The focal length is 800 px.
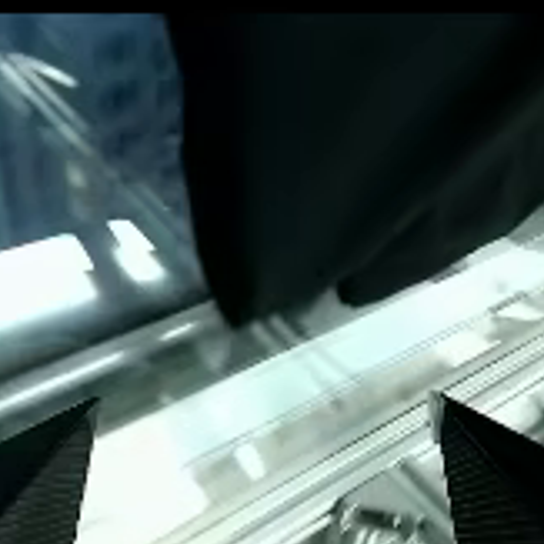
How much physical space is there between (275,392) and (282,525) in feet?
0.27

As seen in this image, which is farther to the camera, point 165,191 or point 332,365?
point 332,365

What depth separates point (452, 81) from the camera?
28.5 centimetres

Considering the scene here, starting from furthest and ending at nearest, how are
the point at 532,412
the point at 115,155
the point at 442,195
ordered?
the point at 532,412, the point at 442,195, the point at 115,155

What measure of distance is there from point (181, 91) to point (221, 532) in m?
0.21

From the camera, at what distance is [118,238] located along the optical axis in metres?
0.23

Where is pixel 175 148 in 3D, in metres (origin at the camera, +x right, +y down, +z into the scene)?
(-0.027, -0.035, 0.226)

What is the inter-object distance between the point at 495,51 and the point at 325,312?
113 mm

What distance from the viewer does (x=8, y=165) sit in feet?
0.65

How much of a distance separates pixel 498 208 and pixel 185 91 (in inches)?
7.45

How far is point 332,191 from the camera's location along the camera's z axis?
0.910ft

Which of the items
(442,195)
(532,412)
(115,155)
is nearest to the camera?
(115,155)

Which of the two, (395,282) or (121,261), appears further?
(395,282)

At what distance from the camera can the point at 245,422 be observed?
31.5 cm

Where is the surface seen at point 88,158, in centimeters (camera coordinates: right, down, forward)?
(-4.8, -3.0, 21.0)

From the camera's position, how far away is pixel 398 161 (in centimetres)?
29.1

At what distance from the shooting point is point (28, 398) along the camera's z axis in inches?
9.52

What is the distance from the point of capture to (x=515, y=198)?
36.3 centimetres

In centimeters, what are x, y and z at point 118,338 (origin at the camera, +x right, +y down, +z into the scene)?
(-4.8, 2.1, 25.1)

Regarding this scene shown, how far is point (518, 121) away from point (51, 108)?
0.20 meters

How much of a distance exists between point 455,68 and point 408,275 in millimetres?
90

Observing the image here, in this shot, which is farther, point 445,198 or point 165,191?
point 445,198

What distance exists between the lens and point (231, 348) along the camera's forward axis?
0.938 feet
